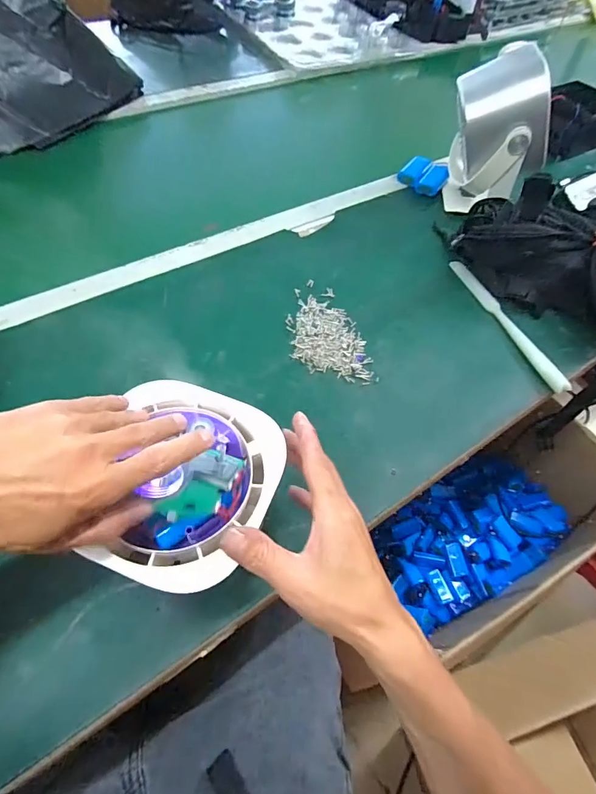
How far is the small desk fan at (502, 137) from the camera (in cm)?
62.8
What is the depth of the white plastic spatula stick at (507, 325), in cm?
53.8
